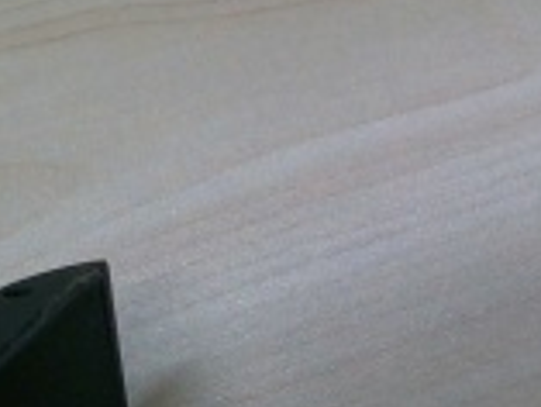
Operator: Depth reading at the surface at column 422, row 136? Tell me briefly.
Robot: That's 11.7 centimetres.
Operator: Depth reading at the surface at column 194, row 205? Tell me briefly.
Robot: That's 11.8 centimetres.
Operator: Depth reading at the surface at column 370, row 129? Tell me briefly.
Robot: That's 11.9 centimetres.
Operator: Depth reading at the surface at column 267, row 332? Tell me briefly.
Robot: That's 10.5 centimetres.
Operator: Depth reading at the surface at column 74, row 198? Tell me briefly.
Robot: That's 12.2 centimetres.
